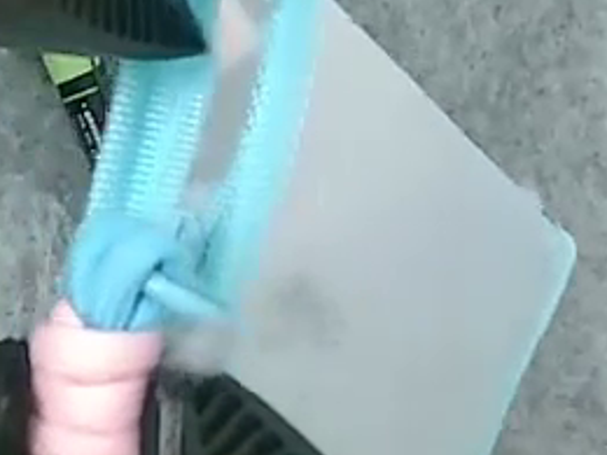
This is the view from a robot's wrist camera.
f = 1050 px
The depth of point (87, 453) is 4.9 in.
Depth-wise, point (17, 73) exceeds point (24, 435) by 6.3 in.
Point (87, 414) is at a depth of 5.0 in.
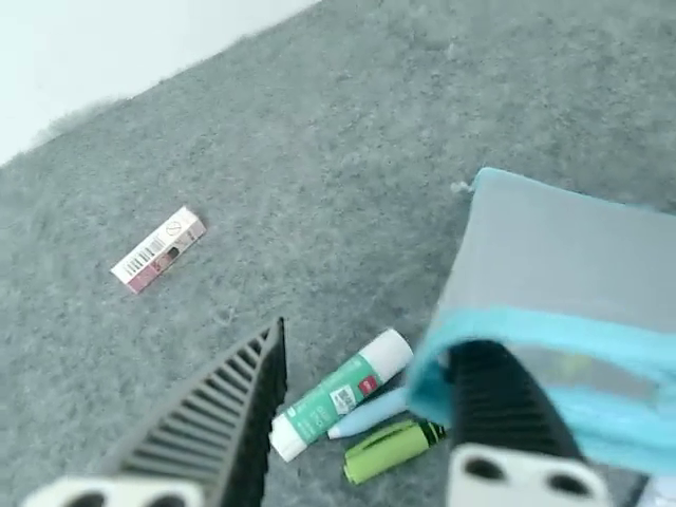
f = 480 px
The depth of the glue stick @ (340, 395) is 8.9 in.
Depth-wise, point (532, 56) exceeds point (278, 290) by 1.6 in.
Point (517, 475) is at a depth of 2.7 in.
